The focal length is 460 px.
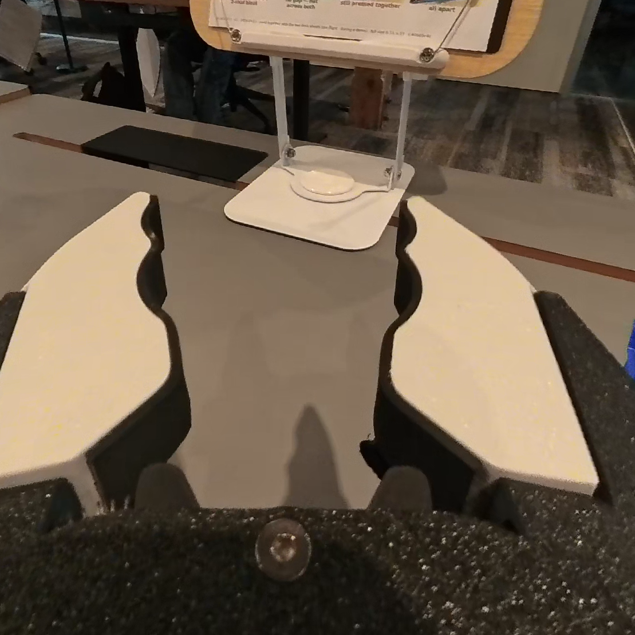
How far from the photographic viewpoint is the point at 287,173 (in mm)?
546

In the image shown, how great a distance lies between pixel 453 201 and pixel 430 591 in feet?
1.68

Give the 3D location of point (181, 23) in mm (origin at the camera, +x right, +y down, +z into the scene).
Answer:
(-584, -1261, 1723)

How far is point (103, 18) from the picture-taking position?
1823mm

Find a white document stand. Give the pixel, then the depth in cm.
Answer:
(320, 206), 48.8 cm

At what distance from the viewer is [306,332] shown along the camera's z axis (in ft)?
1.16

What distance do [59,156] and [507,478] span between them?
2.175ft

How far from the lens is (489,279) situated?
0.311ft

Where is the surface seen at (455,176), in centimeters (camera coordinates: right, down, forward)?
(16.9, -18.2, 56.7)

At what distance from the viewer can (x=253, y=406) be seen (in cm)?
30.4

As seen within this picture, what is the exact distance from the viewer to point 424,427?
0.235ft

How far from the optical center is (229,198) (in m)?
0.50

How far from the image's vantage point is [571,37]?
3068 millimetres
